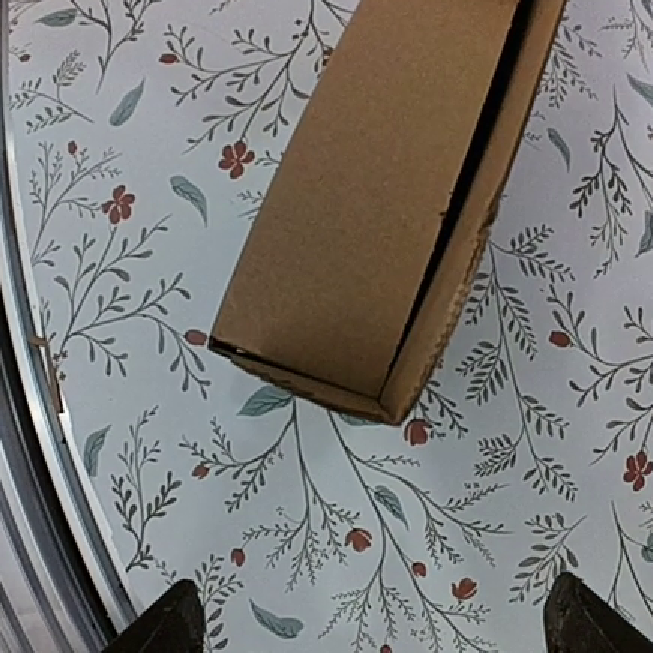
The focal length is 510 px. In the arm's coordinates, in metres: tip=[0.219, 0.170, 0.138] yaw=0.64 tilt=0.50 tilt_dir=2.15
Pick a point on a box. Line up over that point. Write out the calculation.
Box: pixel (367, 213)
Going straight down, the gripper lands at: (362, 482)
Error right in the image ≈ 0.001 m
Error up in the image ≈ 0.090 m
Image right, in the arm's axes = (cos(yaw), sin(yaw)) = (cos(0.64), sin(0.64)) = (0.802, 0.597)
Image up, in the arm's axes = (-sin(yaw), cos(yaw)) = (-0.597, 0.802)
Move = error right * image right + error up * image up = 0.001 * (0.802, 0.597) + 0.090 * (-0.597, 0.802) = (-0.053, 0.073) m
Target = tip + move = (0.219, 0.170) + (-0.053, 0.073) = (0.166, 0.243) m
Length of the move = sqrt((-0.053)^2 + 0.073^2) = 0.090 m
Lined up already (within 0.02 m)? 0.090 >= 0.02, so no
